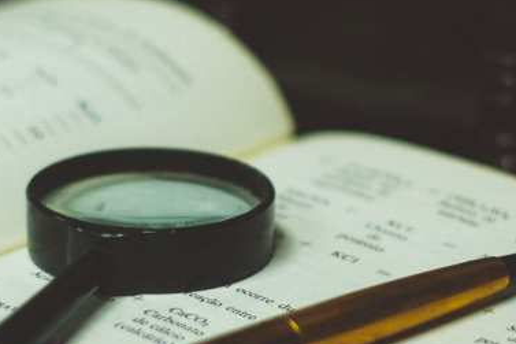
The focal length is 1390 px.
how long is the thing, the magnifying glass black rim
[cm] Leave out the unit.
5.8
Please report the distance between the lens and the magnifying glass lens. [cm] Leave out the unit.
35.6
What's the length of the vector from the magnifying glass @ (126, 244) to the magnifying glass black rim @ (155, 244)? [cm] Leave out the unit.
0.7
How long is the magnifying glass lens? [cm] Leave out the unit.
5.5
